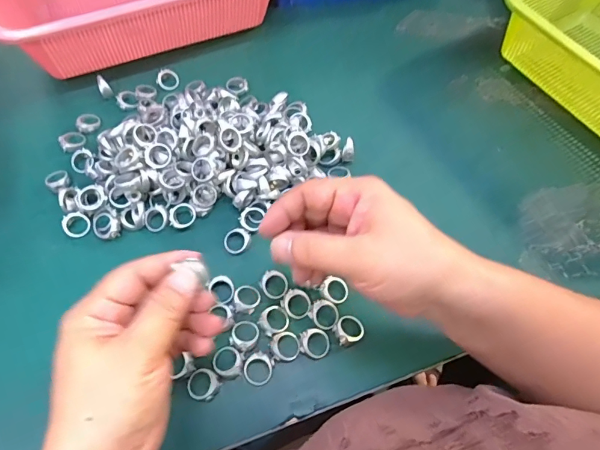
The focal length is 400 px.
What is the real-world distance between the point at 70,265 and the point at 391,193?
0.267 metres

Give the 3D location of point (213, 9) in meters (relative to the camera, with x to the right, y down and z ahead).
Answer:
(-0.093, -0.231, 0.427)

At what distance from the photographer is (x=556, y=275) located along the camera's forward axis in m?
0.356

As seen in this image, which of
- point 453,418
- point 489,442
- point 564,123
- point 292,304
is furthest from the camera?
point 564,123

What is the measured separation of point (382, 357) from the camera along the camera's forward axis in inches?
12.36

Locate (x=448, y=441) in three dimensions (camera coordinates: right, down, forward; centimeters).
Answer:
(7.1, 10.5, 20.1)

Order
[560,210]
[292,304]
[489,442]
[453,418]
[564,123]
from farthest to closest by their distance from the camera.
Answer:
[564,123]
[560,210]
[292,304]
[453,418]
[489,442]

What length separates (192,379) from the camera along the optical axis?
11.47 inches

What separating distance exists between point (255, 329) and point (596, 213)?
324 millimetres

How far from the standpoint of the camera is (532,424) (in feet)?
0.635

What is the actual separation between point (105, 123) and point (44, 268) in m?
0.158

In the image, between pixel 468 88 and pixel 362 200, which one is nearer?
pixel 362 200

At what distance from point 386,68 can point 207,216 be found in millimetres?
256

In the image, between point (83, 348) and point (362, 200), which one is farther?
point (362, 200)

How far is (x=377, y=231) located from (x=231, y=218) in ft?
0.536

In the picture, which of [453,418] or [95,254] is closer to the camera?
[453,418]

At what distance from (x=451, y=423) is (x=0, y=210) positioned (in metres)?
0.390

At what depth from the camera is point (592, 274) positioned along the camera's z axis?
360 millimetres

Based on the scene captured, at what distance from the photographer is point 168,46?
17.42 inches

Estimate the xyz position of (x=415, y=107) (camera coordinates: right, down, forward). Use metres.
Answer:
(0.119, -0.122, 0.430)

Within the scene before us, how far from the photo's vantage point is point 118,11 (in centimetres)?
39.7

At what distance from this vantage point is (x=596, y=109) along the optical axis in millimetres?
402

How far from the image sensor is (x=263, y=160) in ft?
1.178
